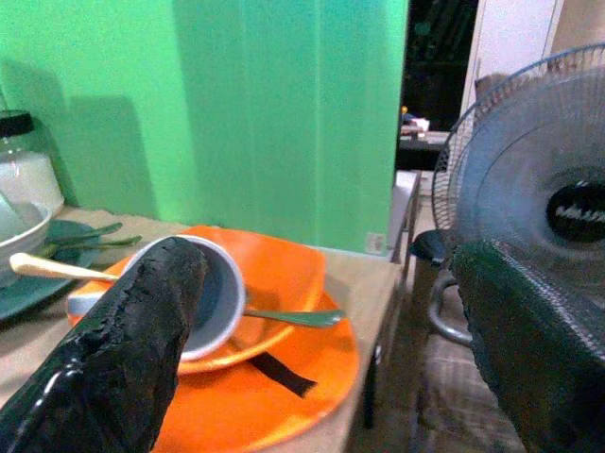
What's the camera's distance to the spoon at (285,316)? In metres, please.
~0.261m.
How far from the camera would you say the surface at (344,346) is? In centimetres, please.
~30.1cm.
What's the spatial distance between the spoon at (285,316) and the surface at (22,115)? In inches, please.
~20.8in.
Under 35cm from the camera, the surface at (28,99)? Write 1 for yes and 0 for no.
0
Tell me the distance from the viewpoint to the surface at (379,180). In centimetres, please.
~41.3cm.
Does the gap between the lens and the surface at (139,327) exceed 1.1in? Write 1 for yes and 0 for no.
1
